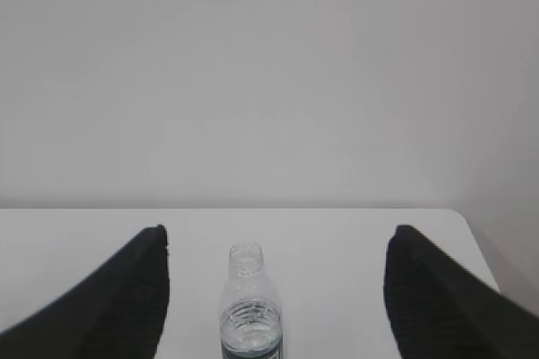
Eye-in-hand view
1. The bottle at (250, 322) sits on which side of the fingers, left or right?
left
2. How far above or below the gripper's pointing line does the bottle at (250, 322) sit in the in-hand camera in inches? Roughly is fine.
10 inches down
3. How far must the end effector move forward until its tips are level with the bottle at (250, 322) in inches? Roughly is fine.
8 inches
